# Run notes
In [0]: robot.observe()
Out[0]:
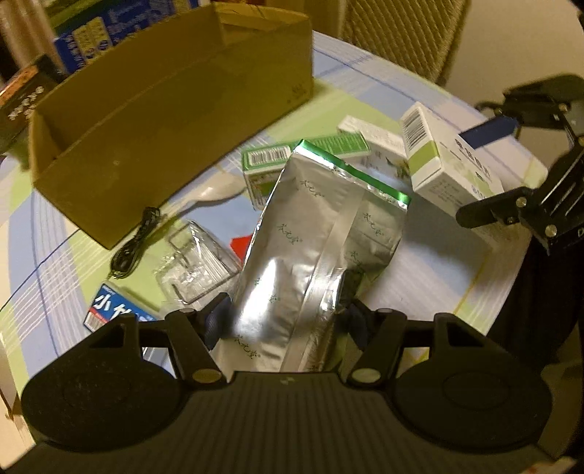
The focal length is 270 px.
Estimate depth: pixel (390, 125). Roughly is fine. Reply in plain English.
The distance between the lens and pixel (390, 125) is 35 cm.
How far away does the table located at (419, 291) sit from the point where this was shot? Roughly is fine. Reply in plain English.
The range from the camera to the table located at (419, 291) is 24 cm.
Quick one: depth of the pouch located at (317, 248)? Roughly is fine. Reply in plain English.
By my estimate, the pouch located at (317, 248) is 13 cm from the camera.
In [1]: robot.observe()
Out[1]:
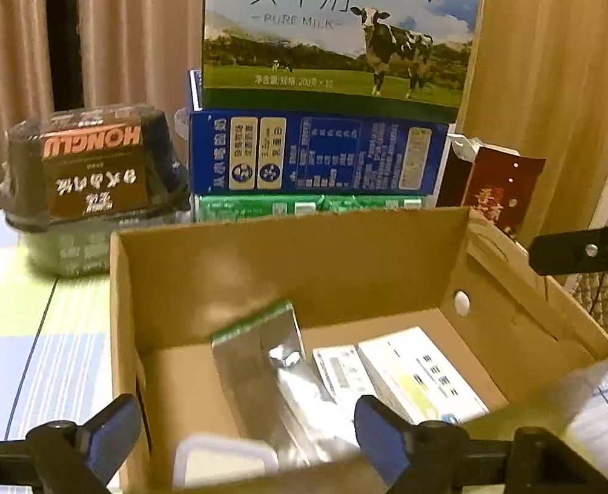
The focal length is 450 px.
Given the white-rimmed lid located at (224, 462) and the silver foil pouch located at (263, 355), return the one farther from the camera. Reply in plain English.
Checking the white-rimmed lid located at (224, 462) against the silver foil pouch located at (263, 355), the farther from the camera turns out to be the silver foil pouch.
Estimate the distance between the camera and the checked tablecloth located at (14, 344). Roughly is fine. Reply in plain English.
From the viewpoint of this photo, the checked tablecloth located at (14, 344) is 39 cm away.
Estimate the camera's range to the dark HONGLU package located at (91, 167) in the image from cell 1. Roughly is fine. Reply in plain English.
The photo places the dark HONGLU package located at (91, 167) in the image from cell 1 at a depth of 43 cm.
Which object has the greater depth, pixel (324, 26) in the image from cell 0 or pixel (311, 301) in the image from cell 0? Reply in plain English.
Comparing pixel (324, 26) in the image from cell 0 with pixel (311, 301) in the image from cell 0, the object at greater depth is pixel (324, 26) in the image from cell 0.
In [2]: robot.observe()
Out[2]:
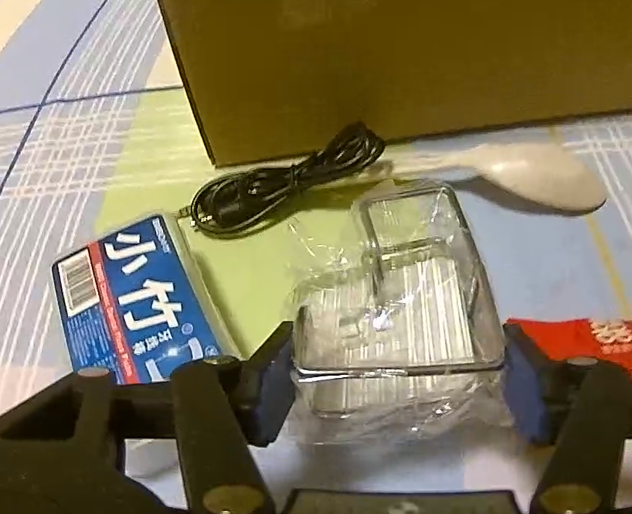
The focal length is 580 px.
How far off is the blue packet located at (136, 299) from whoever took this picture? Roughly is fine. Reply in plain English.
The blue packet located at (136, 299) is at a depth of 20 cm.
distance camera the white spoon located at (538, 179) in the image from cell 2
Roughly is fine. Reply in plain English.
The camera is separated from the white spoon located at (538, 179) in the image from cell 2 by 23 cm.
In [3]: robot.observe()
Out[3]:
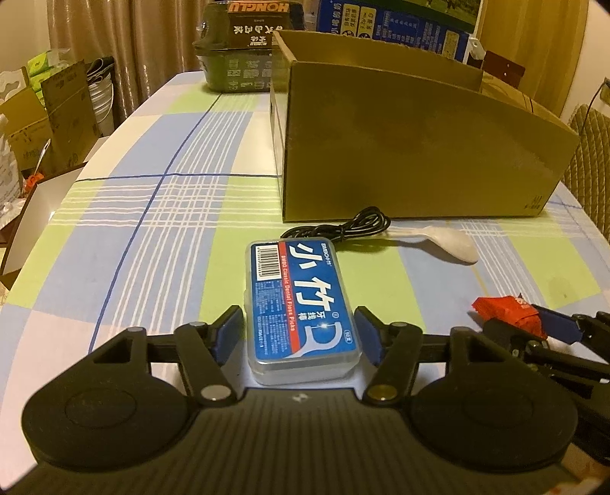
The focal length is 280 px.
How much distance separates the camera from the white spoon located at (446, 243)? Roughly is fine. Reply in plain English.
The white spoon located at (446, 243) sits 23 cm from the camera.
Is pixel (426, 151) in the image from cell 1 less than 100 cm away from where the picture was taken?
yes
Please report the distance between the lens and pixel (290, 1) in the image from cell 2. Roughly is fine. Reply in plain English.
Seen from the camera, pixel (290, 1) in the image from cell 2 lies at a depth of 21 cm.
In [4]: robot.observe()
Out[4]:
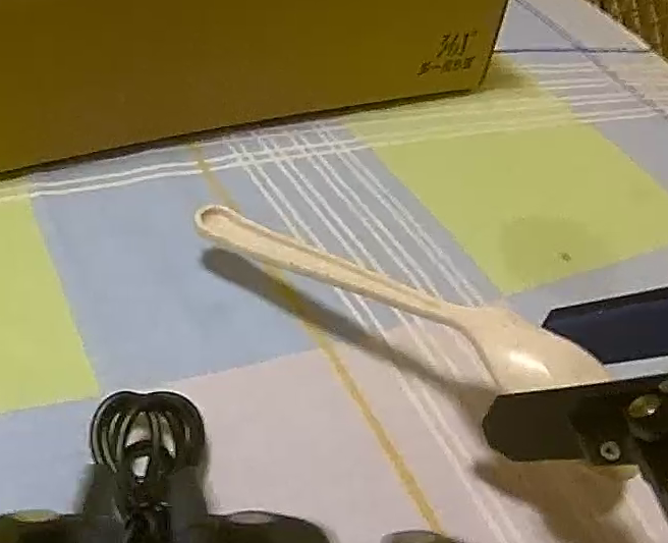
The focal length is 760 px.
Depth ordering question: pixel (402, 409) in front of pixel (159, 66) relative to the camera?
yes
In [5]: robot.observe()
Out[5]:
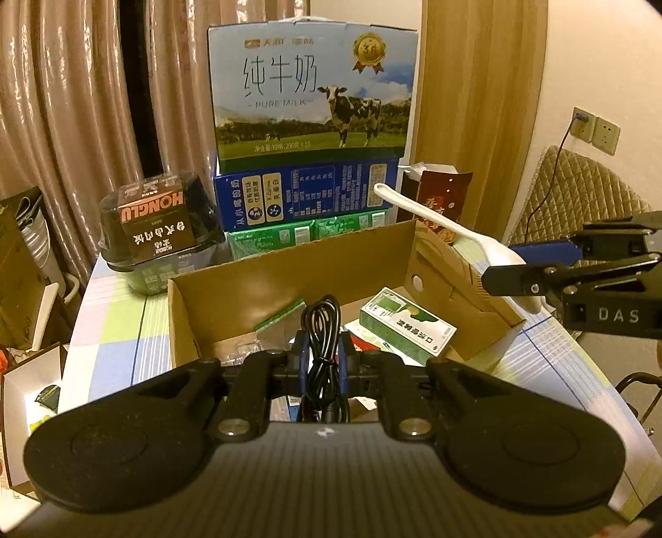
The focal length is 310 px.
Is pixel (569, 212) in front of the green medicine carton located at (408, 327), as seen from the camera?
no
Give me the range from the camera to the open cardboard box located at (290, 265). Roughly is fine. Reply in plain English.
The estimated depth of the open cardboard box located at (290, 265) from the camera is 40 cm.
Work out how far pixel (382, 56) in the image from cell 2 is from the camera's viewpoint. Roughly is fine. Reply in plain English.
From where the picture was taken, pixel (382, 56) in the image from cell 2 is about 23 cm away.
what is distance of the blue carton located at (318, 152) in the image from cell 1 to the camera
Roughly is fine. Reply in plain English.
By my estimate, the blue carton located at (318, 152) in the image from cell 1 is 49 cm from the camera.
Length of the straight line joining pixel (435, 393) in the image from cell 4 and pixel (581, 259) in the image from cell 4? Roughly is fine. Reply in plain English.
From pixel (435, 393) in the image from cell 4 to pixel (581, 259) in the image from cell 4 it is 12 cm.
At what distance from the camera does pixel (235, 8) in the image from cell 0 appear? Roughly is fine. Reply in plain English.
Pixel (235, 8) in the image from cell 0 sits 30 cm from the camera.
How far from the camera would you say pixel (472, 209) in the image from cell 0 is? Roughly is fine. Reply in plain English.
Pixel (472, 209) in the image from cell 0 lies at roughly 14 cm from the camera.
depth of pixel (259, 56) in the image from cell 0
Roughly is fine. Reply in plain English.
In camera coordinates, pixel (259, 56) in the image from cell 0 has a depth of 27 cm.
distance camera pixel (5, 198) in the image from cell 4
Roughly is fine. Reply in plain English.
Pixel (5, 198) in the image from cell 4 appears at a camera distance of 27 cm.
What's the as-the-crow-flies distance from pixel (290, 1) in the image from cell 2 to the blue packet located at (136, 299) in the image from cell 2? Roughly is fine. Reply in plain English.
The actual distance between pixel (290, 1) in the image from cell 2 and the blue packet located at (136, 299) in the image from cell 2 is close to 13 cm.
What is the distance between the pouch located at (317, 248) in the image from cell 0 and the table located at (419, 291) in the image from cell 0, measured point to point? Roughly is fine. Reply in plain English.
In the real scene, the pouch located at (317, 248) in the image from cell 0 and the table located at (419, 291) in the image from cell 0 are separated by 16 cm, point to point.
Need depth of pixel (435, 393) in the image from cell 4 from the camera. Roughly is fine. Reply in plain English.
The range from the camera to pixel (435, 393) in the image from cell 4 is 25 cm.
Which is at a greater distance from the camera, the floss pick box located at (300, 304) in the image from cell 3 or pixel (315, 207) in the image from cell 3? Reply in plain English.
Of the floss pick box located at (300, 304) in the image from cell 3 and pixel (315, 207) in the image from cell 3, the camera is farther from pixel (315, 207) in the image from cell 3.
